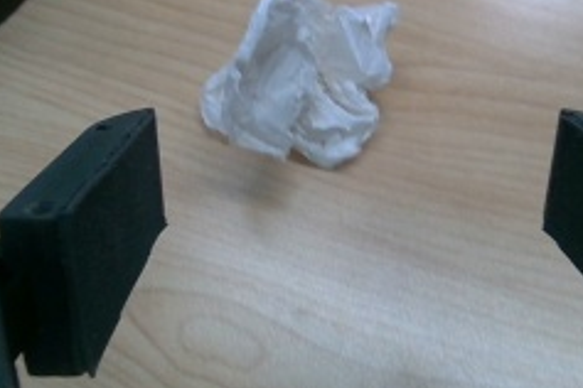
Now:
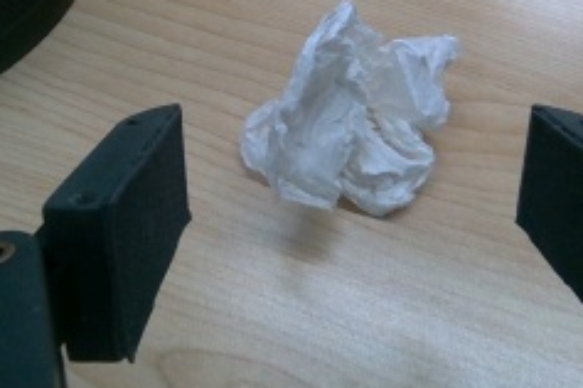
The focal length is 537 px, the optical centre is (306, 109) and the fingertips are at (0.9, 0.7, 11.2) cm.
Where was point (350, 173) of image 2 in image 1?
[301, 128]
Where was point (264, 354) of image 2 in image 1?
[221, 291]
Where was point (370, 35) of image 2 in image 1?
[319, 4]
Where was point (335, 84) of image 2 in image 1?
[287, 44]
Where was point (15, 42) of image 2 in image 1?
out of view
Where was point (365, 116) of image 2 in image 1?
[315, 77]
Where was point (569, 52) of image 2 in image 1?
[507, 22]
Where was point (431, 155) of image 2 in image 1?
[376, 112]
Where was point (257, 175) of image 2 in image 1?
[216, 134]
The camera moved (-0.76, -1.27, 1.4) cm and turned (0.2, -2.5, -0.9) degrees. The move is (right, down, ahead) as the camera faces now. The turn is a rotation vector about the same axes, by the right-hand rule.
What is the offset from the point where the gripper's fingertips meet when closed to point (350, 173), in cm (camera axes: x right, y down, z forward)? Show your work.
Match in image 1: (301, 128)
Lens distortion: small
Without the rotation = (301, 128) rotated by (-0.2, 2.5, 0.9) degrees = (324, 130)
Shift in y = 130 − 173 = -43 px
Pixels from centre = 130 − 109 = 21 px
Depth = (focal length × move down − pixels from centre × move ahead) ÷ shift = (537 × (-1.27) − 21 × 1.4) ÷ (-43) = (-681.99 − 29.4) ÷ (-43) = -711.39 ÷ (-43) = 16.5 cm
Right of the camera = (x − centre x) × depth ÷ focal length = (350 − 306) × 16.5 ÷ 537 = 1.4 cm
Down from the camera = (y − centre y) × depth ÷ focal length = (173 − 109) × 16.5 ÷ 537 = 2.0 cm
Offset = (right, down, depth) − fingertips = (1.4, 2.0, 16.5) − (0.9, 0.7, 11.2) = (0.5, 1.3, 5.3) cm
Between the fingers? no
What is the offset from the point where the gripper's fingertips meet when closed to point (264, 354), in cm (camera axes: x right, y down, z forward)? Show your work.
Match in image 1: (221, 291)
Lens distortion: small
Without the rotation = (221, 291) rotated by (-0.2, 2.5, 0.9) degrees = (242, 291)
Shift in y = 291 − 354 = -63 px
Pixels from centre = 291 − 109 = 182 px
Depth = (focal length × move down − pixels from centre × move ahead) ÷ shift = (537 × (-1.27) − 182 × 1.4) ÷ (-63) = (-681.99 − 254.8) ÷ (-63) = -936.79 ÷ (-63) = 14.9 cm
Right of the camera = (x − centre x) × depth ÷ focal length = (264 − 306) × 14.9 ÷ 537 = -1.2 cm
Down from the camera = (y − centre y) × depth ÷ focal length = (354 − 109) × 14.9 ÷ 537 = 6.8 cm
Offset = (right, down, depth) − fingertips = (-1.2, 6.8, 14.9) − (0.9, 0.7, 11.2) = (-2.1, 6.1, 3.7) cm
Between the fingers? no
